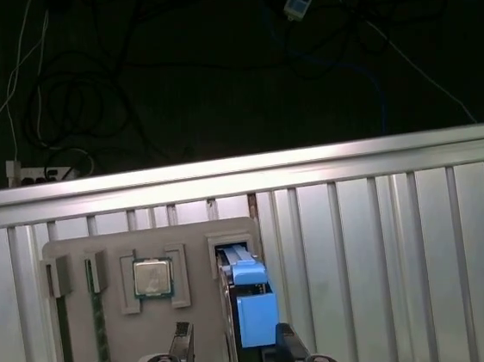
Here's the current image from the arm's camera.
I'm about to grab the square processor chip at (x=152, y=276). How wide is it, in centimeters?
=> 3.5 cm.
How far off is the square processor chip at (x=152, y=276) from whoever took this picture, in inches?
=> 12.4 in.
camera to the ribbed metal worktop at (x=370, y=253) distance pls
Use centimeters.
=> 33.6 cm.
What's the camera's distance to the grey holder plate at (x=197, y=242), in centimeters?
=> 32.7 cm.
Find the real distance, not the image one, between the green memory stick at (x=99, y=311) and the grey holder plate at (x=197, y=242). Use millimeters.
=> 111 mm.
